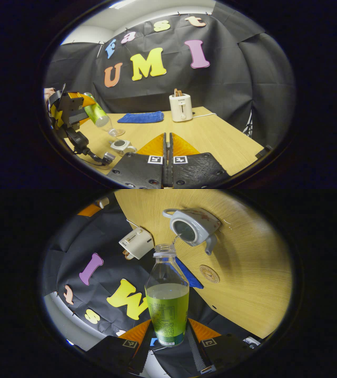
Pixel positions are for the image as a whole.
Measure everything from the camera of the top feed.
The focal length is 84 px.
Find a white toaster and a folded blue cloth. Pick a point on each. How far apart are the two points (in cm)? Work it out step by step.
White toaster: at (181, 107), depth ≈ 46.2 cm
Folded blue cloth: at (140, 117), depth ≈ 58.0 cm
Offset across the image ≈ 29.4 cm
Depth offset = 58.0 - 46.2 = 11.8 cm
Straight-line distance = √(offset across the image² + depth offset²) = √(29.4² + 11.8²) = 31.7 cm
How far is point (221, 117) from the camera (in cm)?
60.8
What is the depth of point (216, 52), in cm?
53.8
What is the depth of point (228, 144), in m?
0.181
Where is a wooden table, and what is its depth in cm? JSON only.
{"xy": [210, 136], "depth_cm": 26.3}
